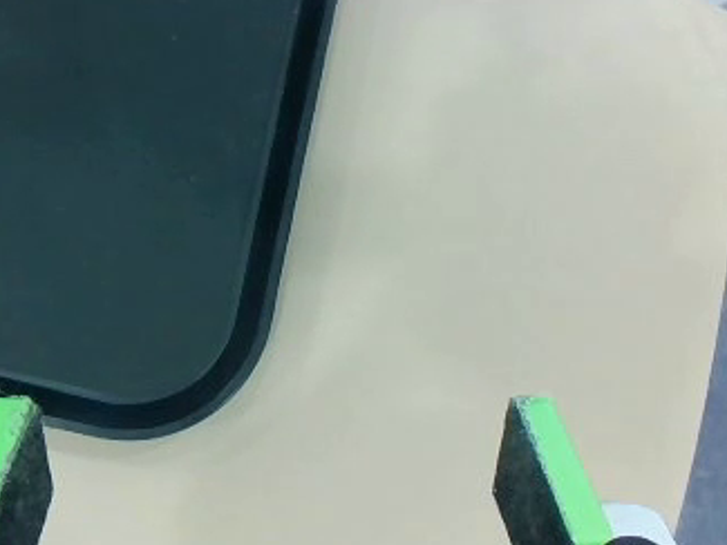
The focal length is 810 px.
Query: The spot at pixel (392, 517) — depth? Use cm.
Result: 35.3 cm
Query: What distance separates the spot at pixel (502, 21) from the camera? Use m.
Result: 0.382 m
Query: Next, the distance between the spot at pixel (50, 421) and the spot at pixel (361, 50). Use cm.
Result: 21.6 cm
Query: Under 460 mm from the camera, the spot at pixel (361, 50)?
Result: Yep
